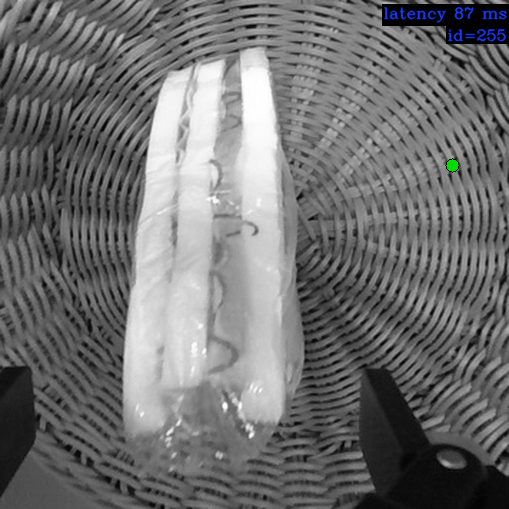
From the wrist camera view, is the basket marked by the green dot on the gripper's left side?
no
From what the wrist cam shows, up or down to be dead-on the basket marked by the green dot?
up
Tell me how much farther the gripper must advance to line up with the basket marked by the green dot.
3.8 inches
